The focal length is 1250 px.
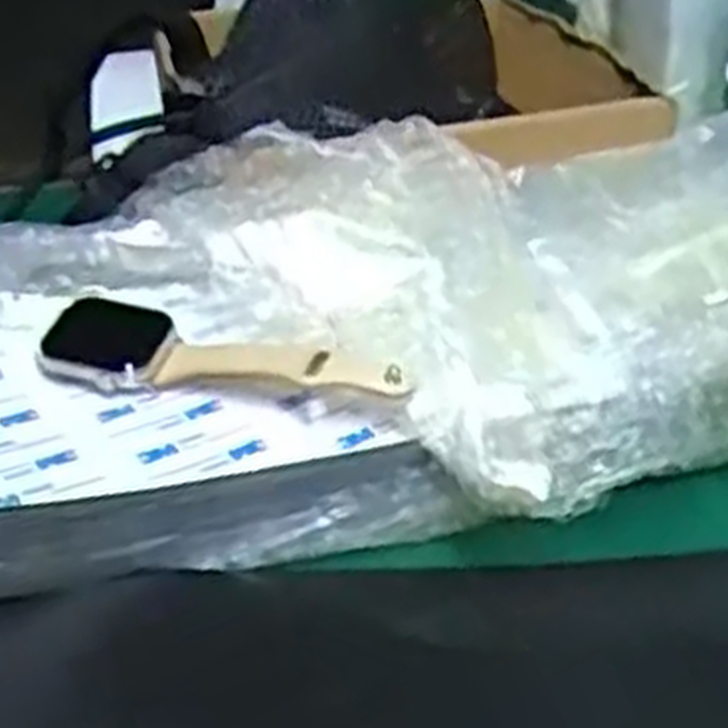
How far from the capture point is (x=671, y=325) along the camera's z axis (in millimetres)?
410

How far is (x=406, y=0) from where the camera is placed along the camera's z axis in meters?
0.515

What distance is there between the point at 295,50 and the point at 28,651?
9.95 inches

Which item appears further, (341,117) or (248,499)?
(341,117)

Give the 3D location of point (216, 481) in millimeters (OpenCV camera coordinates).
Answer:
(-45, 36, 387)

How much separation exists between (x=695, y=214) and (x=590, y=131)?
0.061 metres

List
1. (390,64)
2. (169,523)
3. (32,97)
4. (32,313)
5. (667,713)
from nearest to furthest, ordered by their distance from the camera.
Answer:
(667,713) → (169,523) → (32,313) → (390,64) → (32,97)

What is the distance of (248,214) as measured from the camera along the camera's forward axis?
1.495ft

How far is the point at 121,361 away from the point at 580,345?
0.514ft

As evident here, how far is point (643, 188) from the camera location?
49.6cm

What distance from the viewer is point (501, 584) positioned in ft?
1.264

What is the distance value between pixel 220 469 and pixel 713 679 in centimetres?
15.8

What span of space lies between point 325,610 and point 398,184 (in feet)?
0.550

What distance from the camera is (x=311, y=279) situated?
447 mm

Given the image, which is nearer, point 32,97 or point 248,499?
point 248,499

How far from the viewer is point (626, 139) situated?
0.521 m

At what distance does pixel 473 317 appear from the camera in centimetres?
41.8

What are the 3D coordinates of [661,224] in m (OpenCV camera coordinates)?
(0.117, -0.055, 0.487)

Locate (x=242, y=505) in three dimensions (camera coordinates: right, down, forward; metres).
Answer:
(-0.038, 0.044, 0.392)

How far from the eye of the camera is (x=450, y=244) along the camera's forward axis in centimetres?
43.9

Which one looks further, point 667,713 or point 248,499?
point 248,499

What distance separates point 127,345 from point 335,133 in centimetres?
12.3

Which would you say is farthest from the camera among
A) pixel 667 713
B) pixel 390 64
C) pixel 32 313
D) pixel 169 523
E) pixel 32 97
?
pixel 32 97
